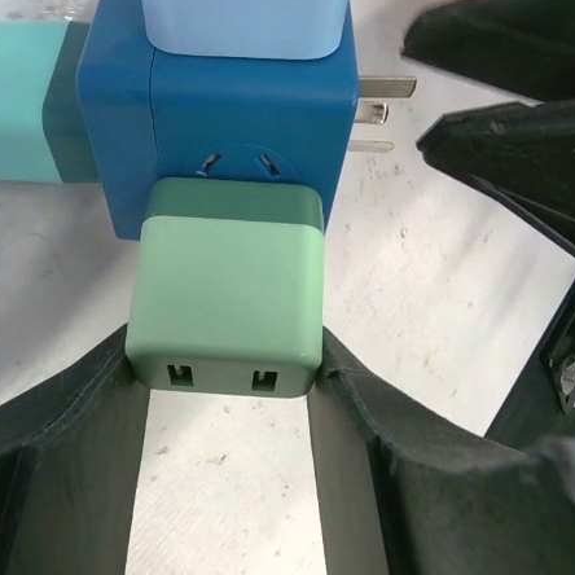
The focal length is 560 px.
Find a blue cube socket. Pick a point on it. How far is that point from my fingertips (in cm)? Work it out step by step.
Where the fingertips would meet: at (227, 335), depth ≈ 14.9 cm
Blue cube socket: at (216, 118), depth ≈ 11.7 cm
Ahead = object depth − fingertip depth = 11.7 − 14.9 = -3.2 cm
Right of the fingertips ≈ -0.1 cm
Down from the fingertips ≈ -4.9 cm
Total distance = √(ahead² + right² + down²) = √((-3.2)² + (-0.1)² + (-4.9)²) = 5.9 cm
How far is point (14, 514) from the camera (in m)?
0.064
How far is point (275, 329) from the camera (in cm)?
11.2
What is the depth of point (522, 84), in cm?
18.8
